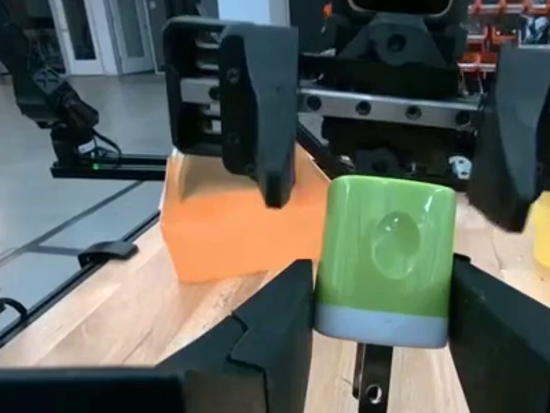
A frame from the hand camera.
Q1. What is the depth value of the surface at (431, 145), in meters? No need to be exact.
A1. 0.19

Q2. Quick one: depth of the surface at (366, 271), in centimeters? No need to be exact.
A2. 9

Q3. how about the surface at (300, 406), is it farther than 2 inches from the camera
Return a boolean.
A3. True

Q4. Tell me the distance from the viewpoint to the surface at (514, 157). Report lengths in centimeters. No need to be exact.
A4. 12

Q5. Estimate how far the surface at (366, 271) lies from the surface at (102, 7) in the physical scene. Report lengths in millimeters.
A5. 5859

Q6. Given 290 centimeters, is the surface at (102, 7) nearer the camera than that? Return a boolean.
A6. False

